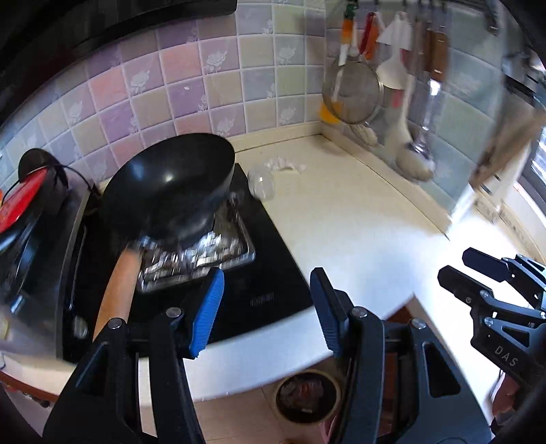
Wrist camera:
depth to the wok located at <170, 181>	0.385 m
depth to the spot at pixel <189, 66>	0.395 m
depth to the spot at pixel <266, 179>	0.434 m
